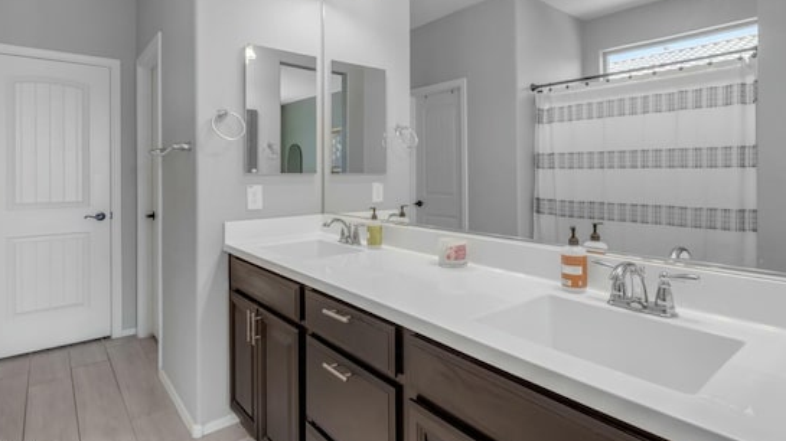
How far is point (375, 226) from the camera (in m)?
2.05
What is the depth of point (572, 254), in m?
1.26
